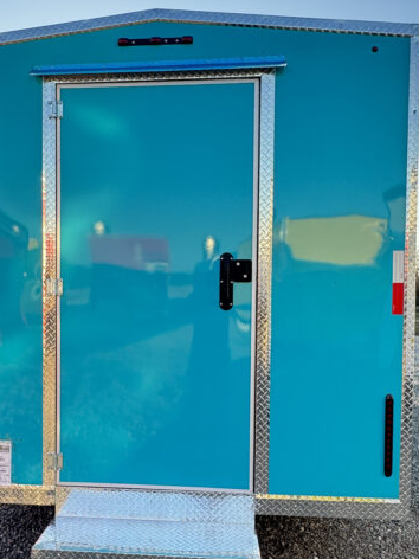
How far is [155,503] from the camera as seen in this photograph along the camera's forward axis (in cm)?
247

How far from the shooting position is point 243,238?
2532 millimetres

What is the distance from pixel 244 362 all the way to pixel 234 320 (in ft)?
0.75

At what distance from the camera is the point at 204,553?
215 cm

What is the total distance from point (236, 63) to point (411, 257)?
1.29 metres

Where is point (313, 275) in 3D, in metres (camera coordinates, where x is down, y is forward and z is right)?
(-0.02, 2.52, 0.51)

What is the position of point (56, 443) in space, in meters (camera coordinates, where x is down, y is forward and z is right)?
(0.88, 2.51, -0.83)

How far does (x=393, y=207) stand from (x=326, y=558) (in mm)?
2078

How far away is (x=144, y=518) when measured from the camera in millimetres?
2405

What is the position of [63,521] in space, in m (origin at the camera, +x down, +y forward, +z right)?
(1.21, 2.32, -0.73)

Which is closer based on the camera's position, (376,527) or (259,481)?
(259,481)

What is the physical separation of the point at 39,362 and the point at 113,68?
1.58m

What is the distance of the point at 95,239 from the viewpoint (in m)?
2.53

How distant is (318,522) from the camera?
11.1 feet

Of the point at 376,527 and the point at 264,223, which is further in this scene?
the point at 376,527

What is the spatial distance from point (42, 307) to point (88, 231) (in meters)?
0.47

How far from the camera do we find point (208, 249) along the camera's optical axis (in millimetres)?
2533

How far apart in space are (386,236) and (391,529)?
212cm

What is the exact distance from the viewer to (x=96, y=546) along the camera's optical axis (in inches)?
85.3

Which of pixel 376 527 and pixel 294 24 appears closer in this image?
pixel 294 24

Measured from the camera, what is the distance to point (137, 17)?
251 centimetres
